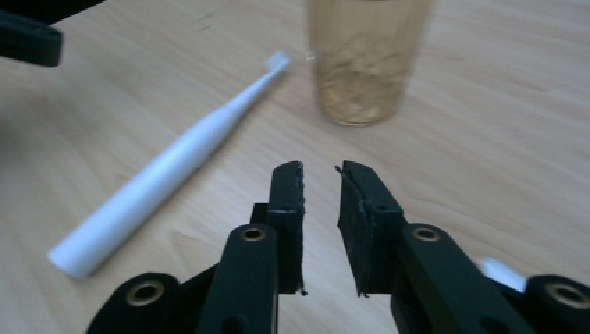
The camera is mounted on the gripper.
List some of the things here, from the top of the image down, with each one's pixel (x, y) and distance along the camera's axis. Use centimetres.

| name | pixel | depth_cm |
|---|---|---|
| white plastic object | [80, 253] | 17.6 |
| white plastic object | [491, 267] | 16.3 |

